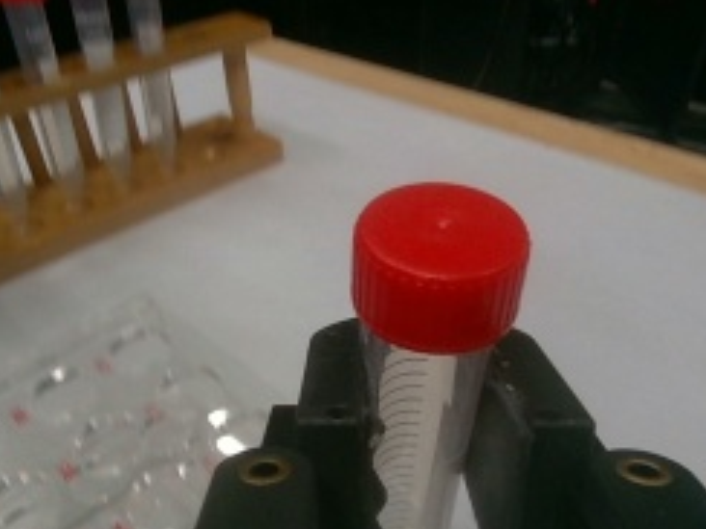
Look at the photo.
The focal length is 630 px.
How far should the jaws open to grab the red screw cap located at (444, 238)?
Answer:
The red screw cap located at (444, 238) is approximately 0.016 m in width.
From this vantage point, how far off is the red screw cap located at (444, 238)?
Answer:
Along the camera's viewing axis, the red screw cap located at (444, 238) is 0.060 m out.
